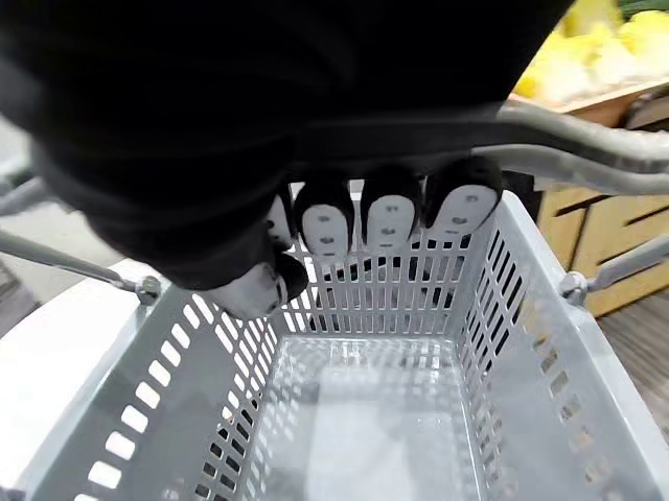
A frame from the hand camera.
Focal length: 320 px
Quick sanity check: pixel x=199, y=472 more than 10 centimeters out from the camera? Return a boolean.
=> True
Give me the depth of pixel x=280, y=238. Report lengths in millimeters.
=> Approximately 89 millimeters.
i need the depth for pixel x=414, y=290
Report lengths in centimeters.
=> Roughly 32 centimeters from the viewpoint.
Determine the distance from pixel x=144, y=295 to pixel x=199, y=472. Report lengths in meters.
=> I'd say 0.13 meters.
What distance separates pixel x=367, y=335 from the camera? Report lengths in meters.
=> Somewhere near 0.37 meters.
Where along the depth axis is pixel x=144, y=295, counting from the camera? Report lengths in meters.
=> Somewhere near 0.19 meters.
